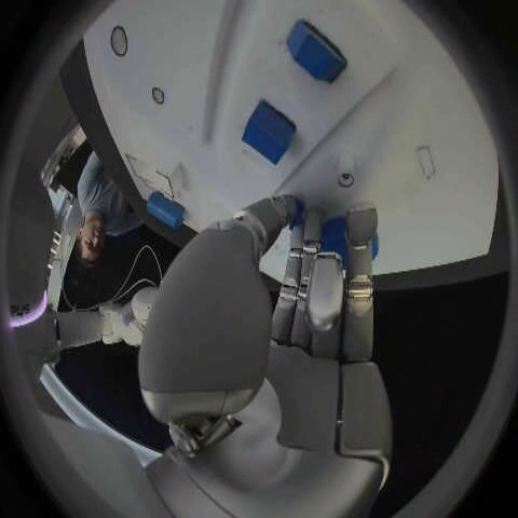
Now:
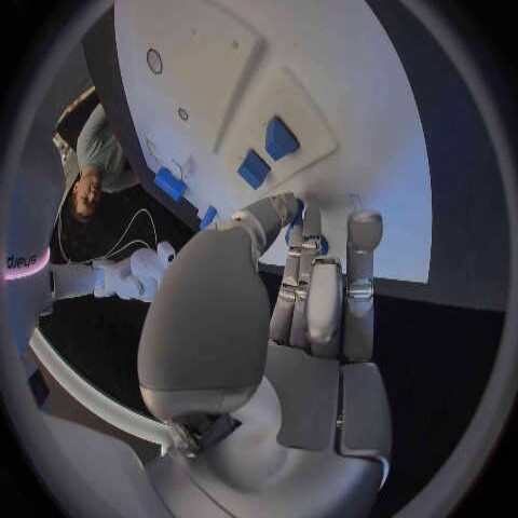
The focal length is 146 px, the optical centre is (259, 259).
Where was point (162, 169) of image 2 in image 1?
[154, 194]
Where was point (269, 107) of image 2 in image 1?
[285, 10]
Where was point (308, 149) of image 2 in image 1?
[361, 68]
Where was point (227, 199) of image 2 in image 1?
[233, 209]
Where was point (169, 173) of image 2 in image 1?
[162, 195]
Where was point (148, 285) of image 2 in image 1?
hidden
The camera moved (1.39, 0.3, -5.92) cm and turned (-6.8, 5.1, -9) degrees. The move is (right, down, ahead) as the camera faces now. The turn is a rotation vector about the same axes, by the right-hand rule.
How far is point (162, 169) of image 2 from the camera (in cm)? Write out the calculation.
Same point in image 1: (154, 194)
Lens distortion: too large to triangulate
Estimated depth ≈ 23.0 cm
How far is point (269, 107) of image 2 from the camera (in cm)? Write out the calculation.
Same point in image 1: (285, 10)
Lens distortion: too large to triangulate
Estimated depth ≈ 7.4 cm
